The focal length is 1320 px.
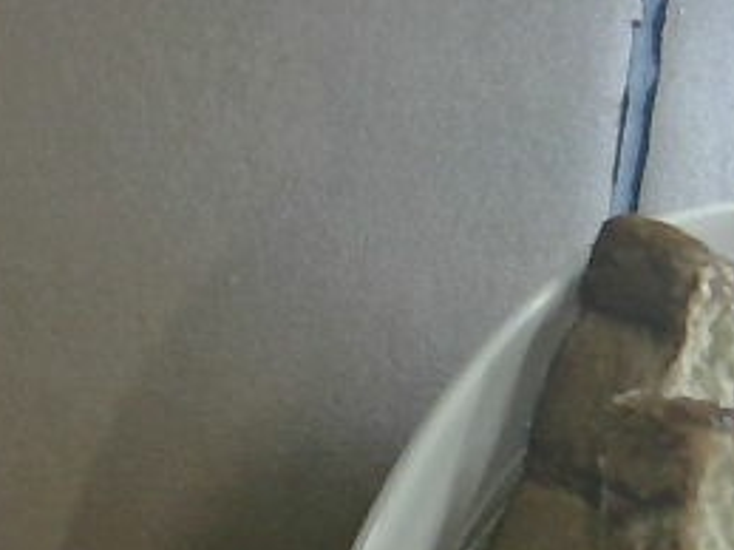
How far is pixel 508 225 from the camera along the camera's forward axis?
231 millimetres

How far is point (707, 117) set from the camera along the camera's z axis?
0.894 ft

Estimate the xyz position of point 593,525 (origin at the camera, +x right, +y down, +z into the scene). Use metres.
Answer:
(0.031, 0.034, 0.182)

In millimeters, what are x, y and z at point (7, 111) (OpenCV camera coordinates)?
(-45, -21, 164)

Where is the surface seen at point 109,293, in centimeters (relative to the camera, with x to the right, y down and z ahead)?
(-3.5, 0.2, 17.5)

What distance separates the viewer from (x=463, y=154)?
223mm

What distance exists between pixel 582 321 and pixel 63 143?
76mm

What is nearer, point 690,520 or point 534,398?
point 690,520

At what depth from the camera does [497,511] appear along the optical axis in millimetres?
191

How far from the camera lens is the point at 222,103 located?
0.615 ft

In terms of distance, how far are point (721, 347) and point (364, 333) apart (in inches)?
2.12

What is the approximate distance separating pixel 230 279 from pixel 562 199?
0.252ft

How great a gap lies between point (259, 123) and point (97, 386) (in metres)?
0.046

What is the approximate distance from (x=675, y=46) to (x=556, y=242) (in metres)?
0.052

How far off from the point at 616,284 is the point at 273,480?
0.057m

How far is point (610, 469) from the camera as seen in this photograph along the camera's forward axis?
0.573 feet

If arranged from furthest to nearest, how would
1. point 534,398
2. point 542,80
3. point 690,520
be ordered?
point 542,80
point 534,398
point 690,520

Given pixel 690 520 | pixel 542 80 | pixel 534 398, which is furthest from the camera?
pixel 542 80

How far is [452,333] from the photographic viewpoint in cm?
22.2

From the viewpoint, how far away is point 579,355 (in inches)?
7.40

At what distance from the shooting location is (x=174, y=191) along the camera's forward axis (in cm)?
18.2

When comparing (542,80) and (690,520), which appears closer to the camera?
(690,520)

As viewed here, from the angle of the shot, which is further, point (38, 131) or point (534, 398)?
point (534, 398)
